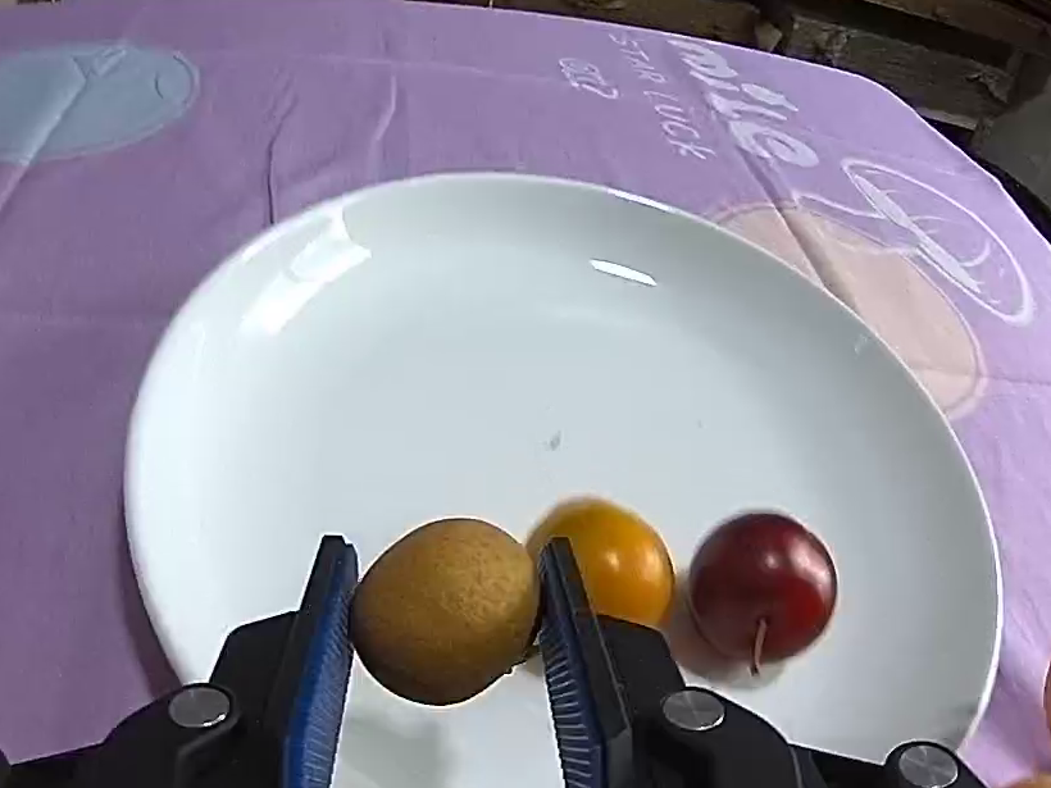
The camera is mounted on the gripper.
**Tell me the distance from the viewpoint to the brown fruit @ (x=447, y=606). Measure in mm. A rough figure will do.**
104 mm

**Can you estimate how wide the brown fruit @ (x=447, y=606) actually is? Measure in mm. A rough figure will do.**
28 mm

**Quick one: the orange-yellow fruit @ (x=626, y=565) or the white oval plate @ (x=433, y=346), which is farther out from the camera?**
the white oval plate

